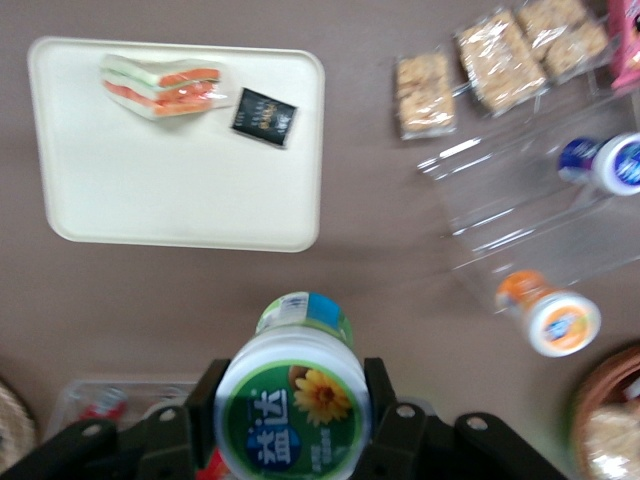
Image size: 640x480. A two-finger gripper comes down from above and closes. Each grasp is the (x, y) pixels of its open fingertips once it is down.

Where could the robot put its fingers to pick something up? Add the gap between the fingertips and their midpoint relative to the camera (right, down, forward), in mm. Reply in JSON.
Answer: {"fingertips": [[389, 100], [455, 92]], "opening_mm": 83, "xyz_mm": [123, -181, 481]}

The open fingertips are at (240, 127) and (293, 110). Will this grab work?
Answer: No

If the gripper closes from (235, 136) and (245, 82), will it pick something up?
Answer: Yes

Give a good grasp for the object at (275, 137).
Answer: [[257, 146], [275, 91]]

